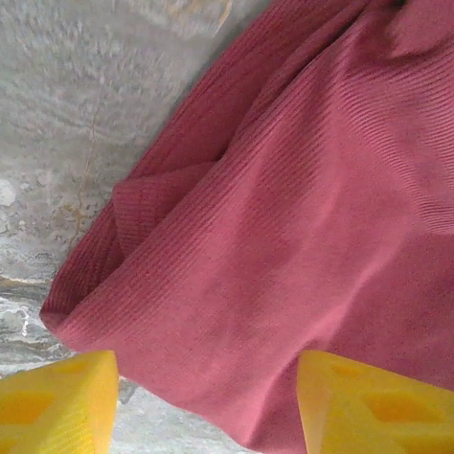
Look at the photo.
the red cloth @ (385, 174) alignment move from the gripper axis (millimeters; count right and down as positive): (69, -29)
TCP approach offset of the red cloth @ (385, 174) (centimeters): 7.2
